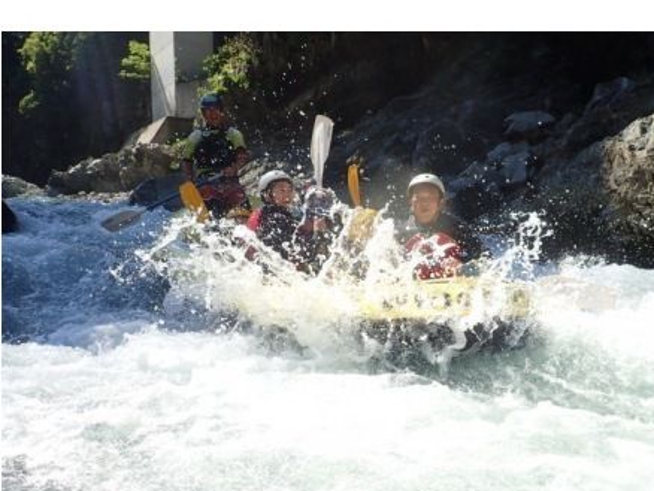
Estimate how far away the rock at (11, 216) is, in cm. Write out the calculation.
Endpoints: (4, 198), (4, 234)
Physical size ≈ 35.9 cm
Size in the image = 234 - 198 = 36 px
Focal length ≈ 700 px
Depth = focal length * physical size / size in the image = 700 * 35.9 / 36 = 698.1 cm
